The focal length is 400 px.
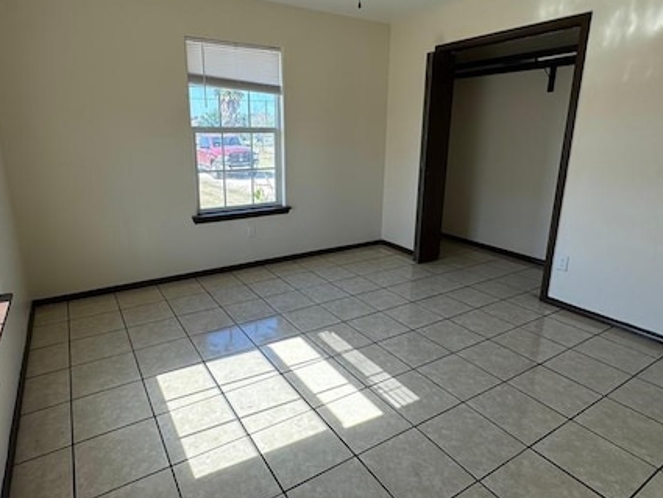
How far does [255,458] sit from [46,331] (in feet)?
6.08

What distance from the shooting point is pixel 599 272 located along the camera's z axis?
2.97m

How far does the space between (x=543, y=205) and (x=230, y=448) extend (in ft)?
12.6

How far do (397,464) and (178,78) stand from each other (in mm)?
3020

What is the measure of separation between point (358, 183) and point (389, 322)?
1.93 m

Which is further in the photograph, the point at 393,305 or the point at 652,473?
the point at 393,305

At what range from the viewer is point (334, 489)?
1606 millimetres

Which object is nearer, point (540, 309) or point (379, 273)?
point (540, 309)

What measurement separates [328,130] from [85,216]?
2.34m

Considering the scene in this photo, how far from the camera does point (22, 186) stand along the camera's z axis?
2665mm

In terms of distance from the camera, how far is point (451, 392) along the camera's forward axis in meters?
2.21

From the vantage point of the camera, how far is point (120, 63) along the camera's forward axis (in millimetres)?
2798

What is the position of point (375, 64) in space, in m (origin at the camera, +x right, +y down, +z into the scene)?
(0.45, -1.94, 4.11)

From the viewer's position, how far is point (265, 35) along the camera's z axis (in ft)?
11.0

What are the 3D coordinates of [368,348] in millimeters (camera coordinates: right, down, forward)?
(227, 626, 2584)

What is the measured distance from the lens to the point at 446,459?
1776 mm

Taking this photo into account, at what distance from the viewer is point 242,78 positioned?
3.37 metres

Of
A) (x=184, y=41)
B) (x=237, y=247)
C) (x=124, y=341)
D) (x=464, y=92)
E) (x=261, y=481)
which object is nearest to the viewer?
(x=261, y=481)

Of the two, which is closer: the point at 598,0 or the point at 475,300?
the point at 598,0

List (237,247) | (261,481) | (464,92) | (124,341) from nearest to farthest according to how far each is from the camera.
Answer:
(261,481), (124,341), (237,247), (464,92)

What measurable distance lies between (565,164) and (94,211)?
358 centimetres

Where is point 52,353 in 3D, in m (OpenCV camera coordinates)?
(-1.72, 0.64, 2.37)

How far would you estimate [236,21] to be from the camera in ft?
10.5
